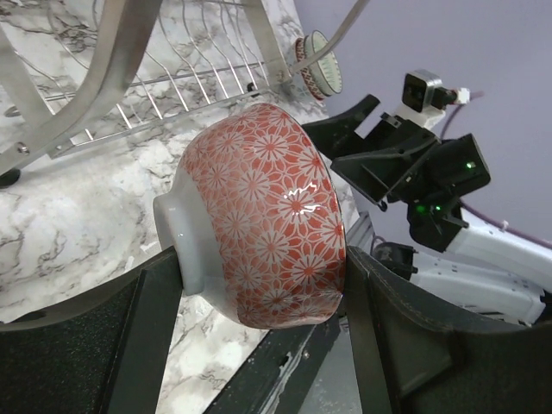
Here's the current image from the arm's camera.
The image puts the small red flower-patterned bowl near column 267, row 220 at a depth of 123 millimetres.
The camera is separated from the surface at column 217, row 200 by 129 millimetres.
The surface at column 268, row 259 is at a depth of 124 millimetres.
